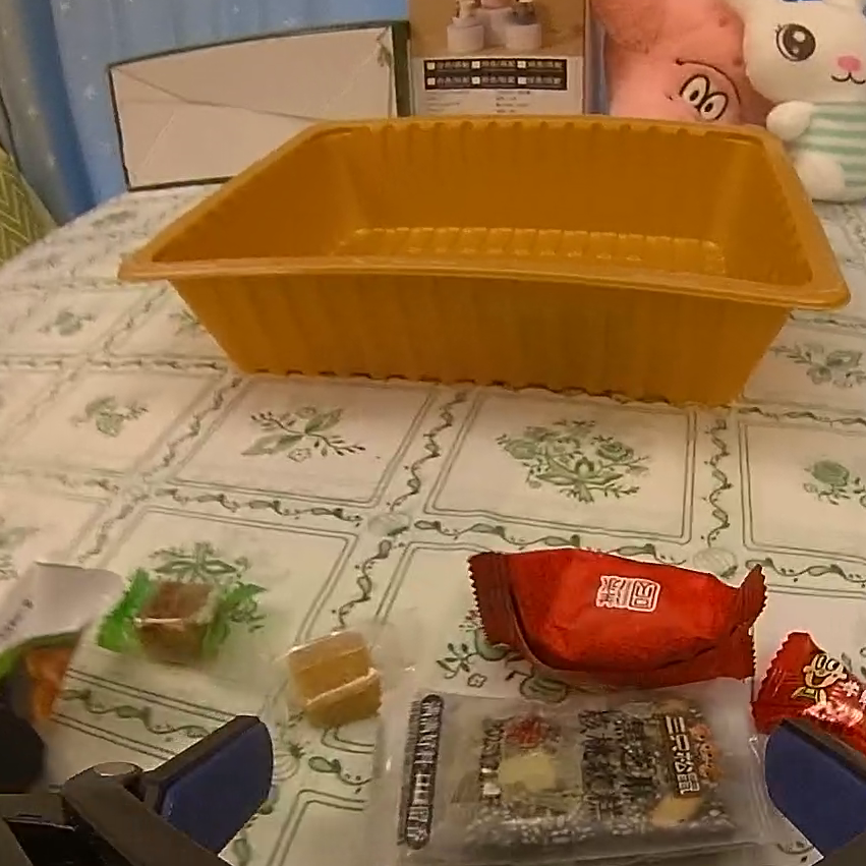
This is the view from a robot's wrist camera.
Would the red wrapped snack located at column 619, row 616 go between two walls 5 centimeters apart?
yep
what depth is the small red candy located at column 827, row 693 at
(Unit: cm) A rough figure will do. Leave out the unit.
16
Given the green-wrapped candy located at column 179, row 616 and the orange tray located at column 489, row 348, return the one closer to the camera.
green-wrapped candy
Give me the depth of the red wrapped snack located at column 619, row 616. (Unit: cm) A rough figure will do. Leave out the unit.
16
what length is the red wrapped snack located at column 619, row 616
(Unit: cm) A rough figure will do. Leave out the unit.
6
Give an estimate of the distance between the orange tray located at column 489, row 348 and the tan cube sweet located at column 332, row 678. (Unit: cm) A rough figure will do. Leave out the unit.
15
